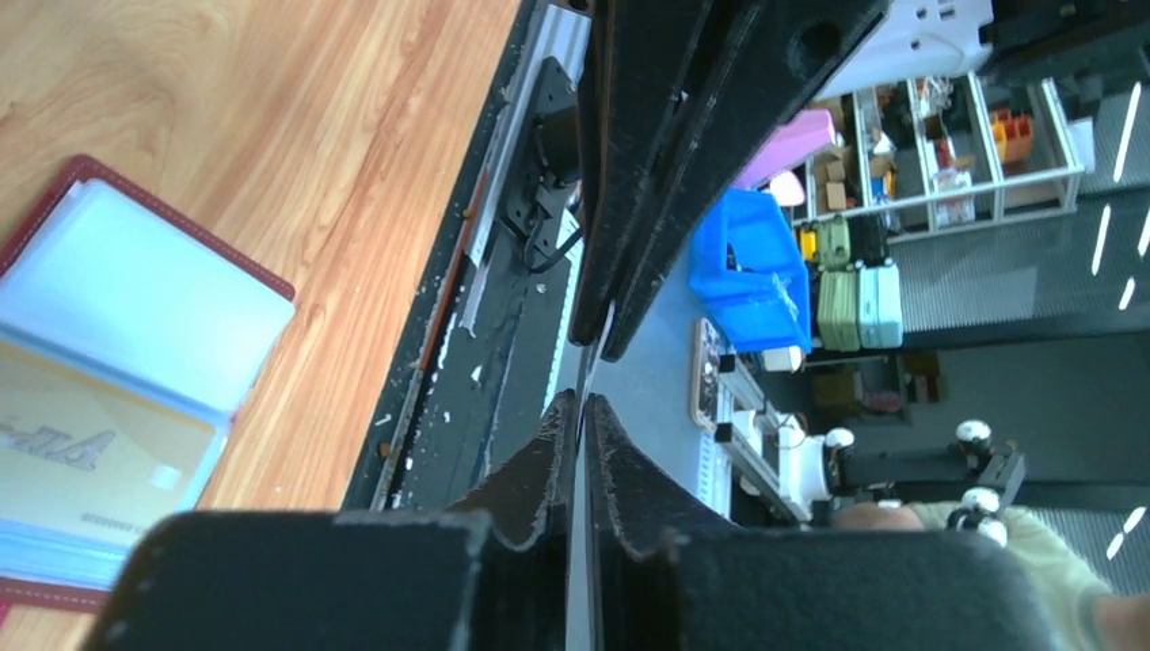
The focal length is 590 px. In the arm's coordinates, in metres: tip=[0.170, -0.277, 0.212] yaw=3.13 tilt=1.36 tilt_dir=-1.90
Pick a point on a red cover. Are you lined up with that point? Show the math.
Red cover: at (86, 168)
Going straight down, the gripper lands at: (210, 441)
Offset right in the picture ≈ -0.066 m
Offset up in the picture ≈ 0.101 m
Picture right, in the arm's axes = (cos(yaw), sin(yaw)) = (cos(3.13), sin(3.13)) = (-1.000, 0.012)
Picture up, in the arm's axes = (-sin(yaw), cos(yaw)) = (-0.012, -1.000)
Move = offset right · picture right + offset up · picture up = -0.066 · (-1.000, 0.012) + 0.101 · (-0.012, -1.000) = (0.065, -0.102) m
Goal = tip + move = (0.170, -0.277) + (0.065, -0.102) = (0.235, -0.379) m
Distance to move = √(0.065² + (-0.102)²) = 0.121 m
Lined up (within 0.02 m)? 0.121 ≥ 0.02, so no
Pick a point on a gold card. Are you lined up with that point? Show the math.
Gold card: at (102, 450)
Going straight down, the gripper lands at: (210, 441)
Offset right in the picture ≈ -0.038 m
Offset up in the picture ≈ -0.008 m
Picture right, in the arm's axes = (cos(yaw), sin(yaw)) = (cos(3.13), sin(3.13)) = (-1.000, 0.012)
Picture up, in the arm's axes = (-sin(yaw), cos(yaw)) = (-0.012, -1.000)
Move = offset right · picture right + offset up · picture up = -0.038 · (-1.000, 0.012) + (-0.008) · (-0.012, -1.000) = (0.038, 0.008) m
Goal = tip + move = (0.170, -0.277) + (0.038, 0.008) = (0.208, -0.269) m
Distance to move = √(0.038² + 0.008²) = 0.039 m
Lined up (within 0.02 m)? 0.039 ≥ 0.02, so no
